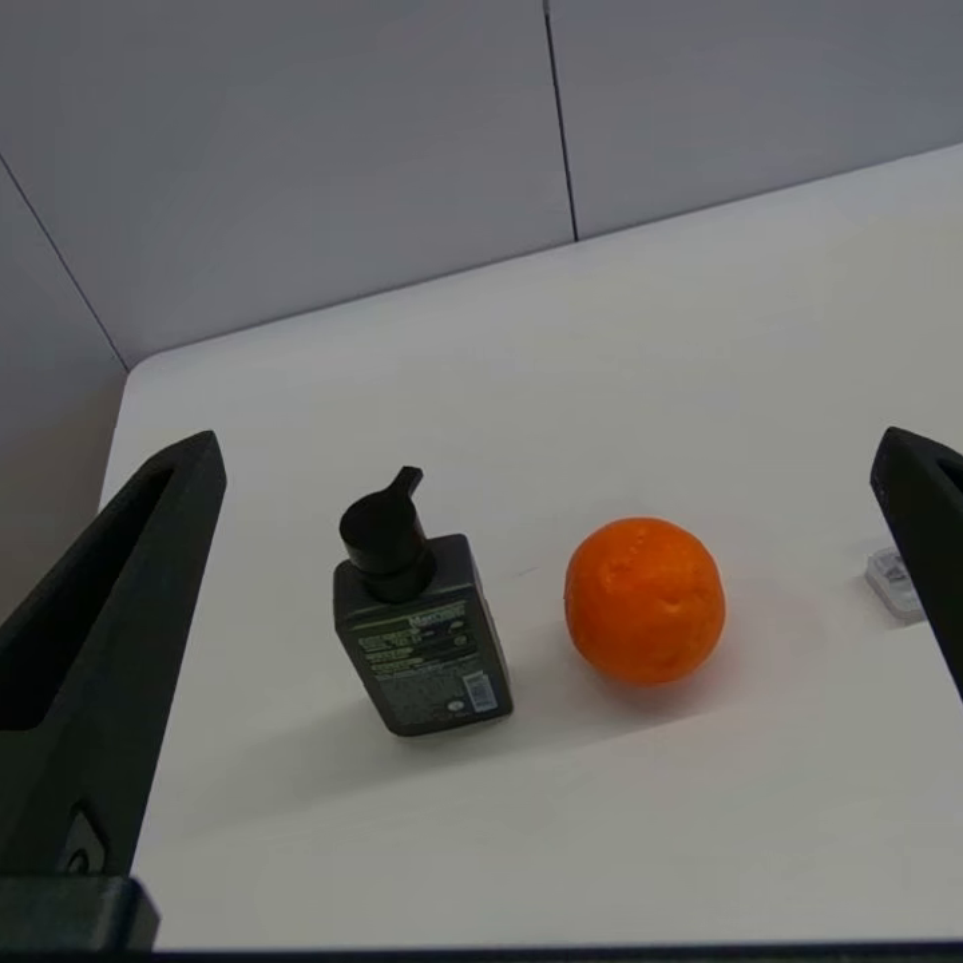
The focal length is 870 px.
1. For my lab report, what is the width of the orange at column 646, row 601? In millimeters, please.
about 73 millimetres
